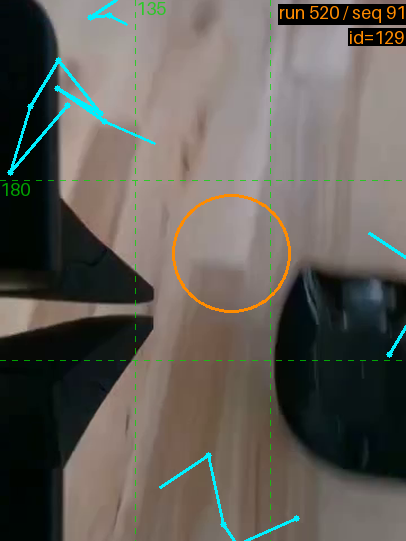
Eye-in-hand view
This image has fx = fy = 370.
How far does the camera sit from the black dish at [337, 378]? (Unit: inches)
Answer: 6.4
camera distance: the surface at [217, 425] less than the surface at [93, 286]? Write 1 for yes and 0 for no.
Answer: 0
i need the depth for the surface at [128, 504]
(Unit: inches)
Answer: 7.2
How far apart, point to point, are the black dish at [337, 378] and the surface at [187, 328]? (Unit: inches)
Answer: 3.3
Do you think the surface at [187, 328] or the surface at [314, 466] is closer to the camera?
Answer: surface at [314, 466]
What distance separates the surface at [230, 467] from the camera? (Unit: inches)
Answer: 7.1
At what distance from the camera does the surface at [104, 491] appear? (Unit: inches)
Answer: 7.4
